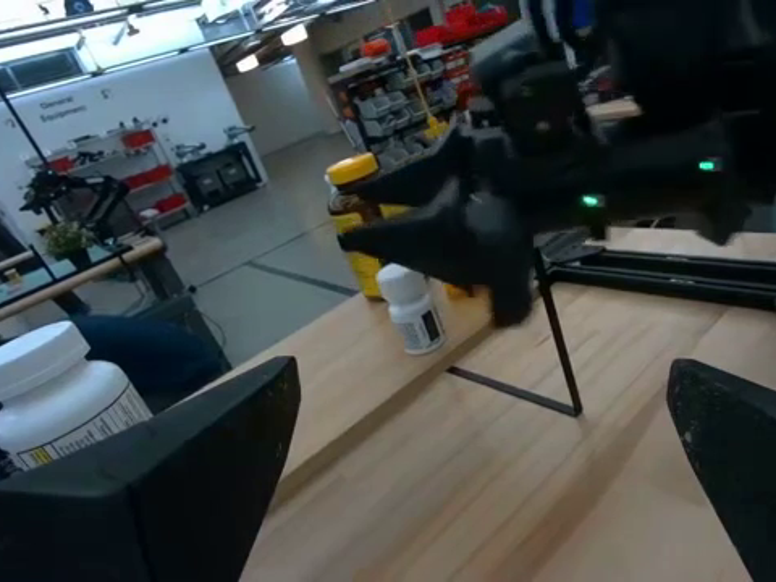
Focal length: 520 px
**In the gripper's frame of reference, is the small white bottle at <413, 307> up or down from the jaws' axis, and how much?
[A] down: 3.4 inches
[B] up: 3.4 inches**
[A] down: 3.4 inches

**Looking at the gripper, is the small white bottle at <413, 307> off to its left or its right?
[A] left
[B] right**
[A] left

